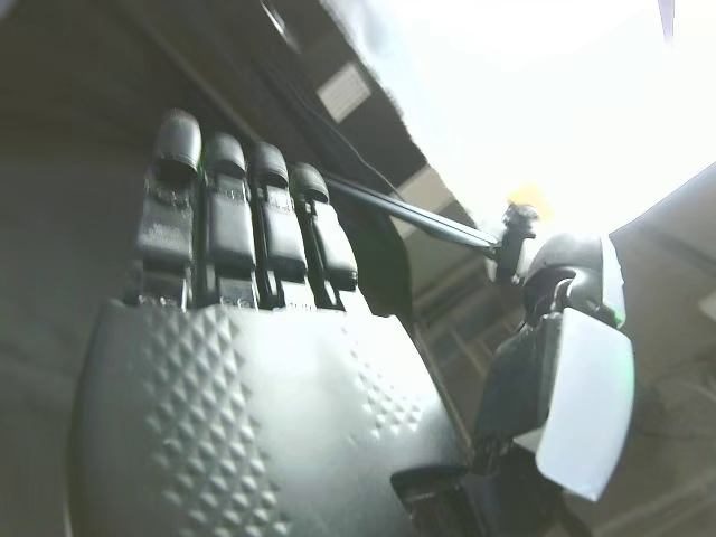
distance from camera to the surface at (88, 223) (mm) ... 383
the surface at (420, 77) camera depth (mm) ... 455
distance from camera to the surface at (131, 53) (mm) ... 455
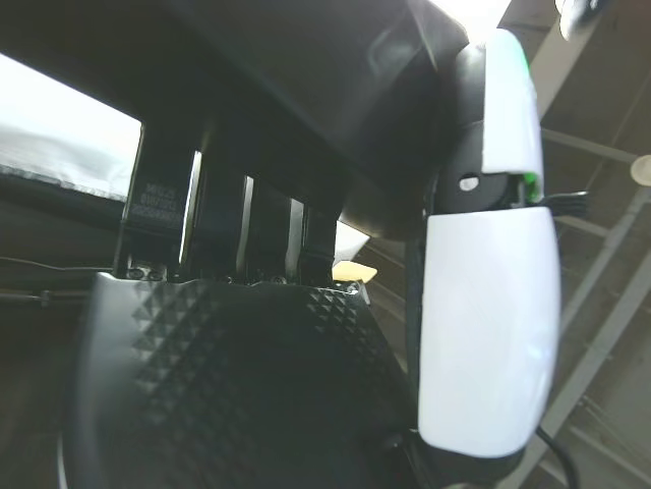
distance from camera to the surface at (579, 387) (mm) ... 1747
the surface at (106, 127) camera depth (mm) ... 295
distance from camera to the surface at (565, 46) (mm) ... 1524
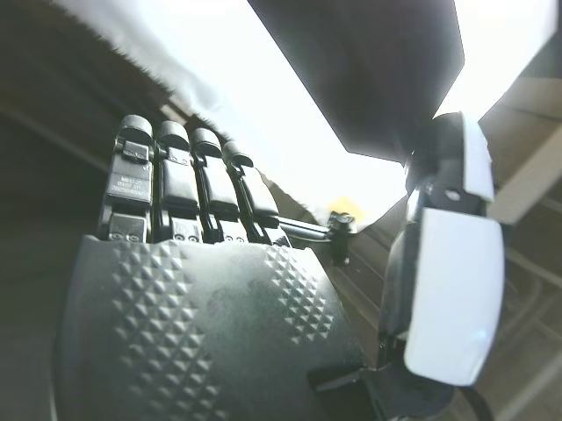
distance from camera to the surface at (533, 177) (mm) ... 1523
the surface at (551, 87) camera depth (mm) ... 1616
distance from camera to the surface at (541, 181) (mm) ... 1501
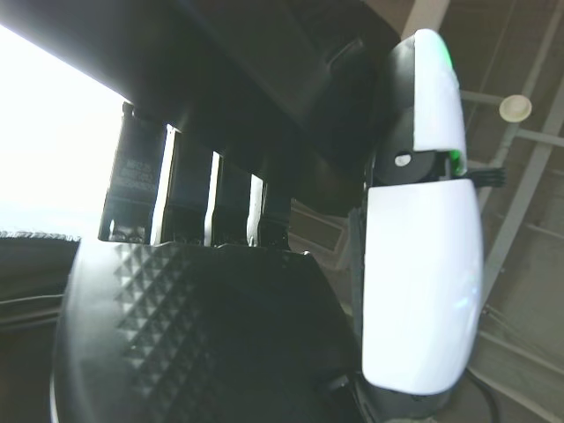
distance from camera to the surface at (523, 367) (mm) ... 1951
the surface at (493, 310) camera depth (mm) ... 1914
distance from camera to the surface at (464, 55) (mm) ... 1643
